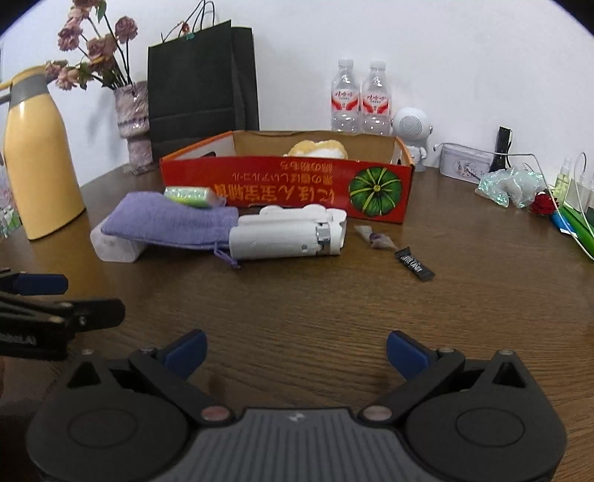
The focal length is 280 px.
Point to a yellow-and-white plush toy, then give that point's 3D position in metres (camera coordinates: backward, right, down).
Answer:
(317, 148), at (-0.402, 0.029, -0.184)

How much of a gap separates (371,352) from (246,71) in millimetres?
609

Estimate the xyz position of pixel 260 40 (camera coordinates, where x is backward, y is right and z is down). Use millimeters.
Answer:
(-475, -88, -523)

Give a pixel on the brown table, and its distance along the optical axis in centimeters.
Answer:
(334, 315), 19.2 centimeters

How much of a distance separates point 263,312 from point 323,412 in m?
0.14

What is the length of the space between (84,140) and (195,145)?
2.603 ft

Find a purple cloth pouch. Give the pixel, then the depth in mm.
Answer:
(167, 223), 250 mm

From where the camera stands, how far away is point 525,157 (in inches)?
17.78

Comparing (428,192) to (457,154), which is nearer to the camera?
(428,192)

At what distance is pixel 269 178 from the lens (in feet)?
1.00

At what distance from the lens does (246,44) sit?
0.46 m

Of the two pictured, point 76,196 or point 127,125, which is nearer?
point 76,196

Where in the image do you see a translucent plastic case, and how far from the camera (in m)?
[111, 247], 0.242 m

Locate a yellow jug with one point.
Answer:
[37,167]

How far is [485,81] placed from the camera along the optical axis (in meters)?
0.40

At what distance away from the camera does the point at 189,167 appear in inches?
12.54

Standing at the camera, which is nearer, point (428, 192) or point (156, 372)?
point (156, 372)

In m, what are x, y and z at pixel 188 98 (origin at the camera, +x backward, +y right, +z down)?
(-0.488, -0.241, -0.370)

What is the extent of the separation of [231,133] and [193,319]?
1.426 ft

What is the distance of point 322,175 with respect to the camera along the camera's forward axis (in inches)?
11.39

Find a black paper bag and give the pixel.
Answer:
(202,78)

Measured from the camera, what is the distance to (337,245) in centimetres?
24.0

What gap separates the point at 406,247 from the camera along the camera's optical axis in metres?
0.26
